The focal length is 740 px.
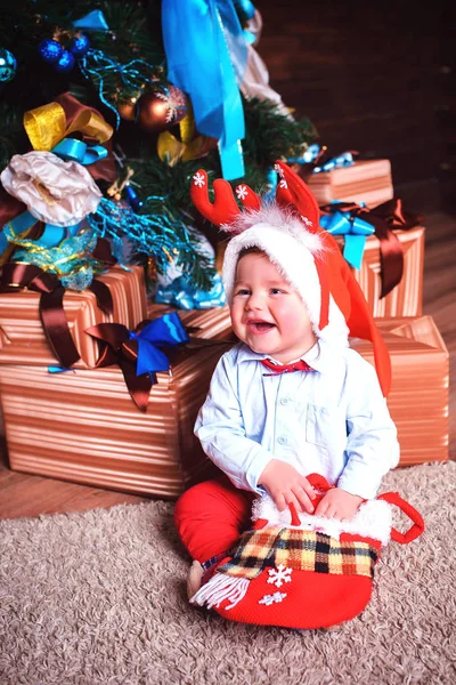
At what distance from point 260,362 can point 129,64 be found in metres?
0.63

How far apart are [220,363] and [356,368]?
0.22m

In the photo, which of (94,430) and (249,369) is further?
(94,430)

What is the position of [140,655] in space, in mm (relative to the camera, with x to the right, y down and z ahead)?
(-115, 412, 977)

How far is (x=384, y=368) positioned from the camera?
121 centimetres

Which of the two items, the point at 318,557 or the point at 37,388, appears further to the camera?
the point at 37,388

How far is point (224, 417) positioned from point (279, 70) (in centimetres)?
200

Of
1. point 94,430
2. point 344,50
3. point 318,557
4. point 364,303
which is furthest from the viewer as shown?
point 344,50

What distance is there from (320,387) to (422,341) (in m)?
0.40

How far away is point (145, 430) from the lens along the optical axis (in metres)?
1.36

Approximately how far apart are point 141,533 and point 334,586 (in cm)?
40

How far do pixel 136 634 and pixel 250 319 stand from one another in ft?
1.55

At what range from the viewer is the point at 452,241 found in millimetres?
2928

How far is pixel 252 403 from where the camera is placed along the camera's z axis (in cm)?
118

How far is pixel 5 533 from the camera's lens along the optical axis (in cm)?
128

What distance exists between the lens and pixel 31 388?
144 centimetres

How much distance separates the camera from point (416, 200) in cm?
339

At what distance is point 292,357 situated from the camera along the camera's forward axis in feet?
3.78

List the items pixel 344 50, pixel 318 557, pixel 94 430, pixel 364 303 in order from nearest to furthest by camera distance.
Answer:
1. pixel 318 557
2. pixel 364 303
3. pixel 94 430
4. pixel 344 50

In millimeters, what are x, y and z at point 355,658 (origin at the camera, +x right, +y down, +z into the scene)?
(162, 403, 948)

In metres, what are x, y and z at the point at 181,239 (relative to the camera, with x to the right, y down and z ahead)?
(-0.09, -0.20, 1.47)

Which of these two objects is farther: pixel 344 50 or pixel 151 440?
pixel 344 50

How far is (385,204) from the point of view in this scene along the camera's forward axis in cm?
177
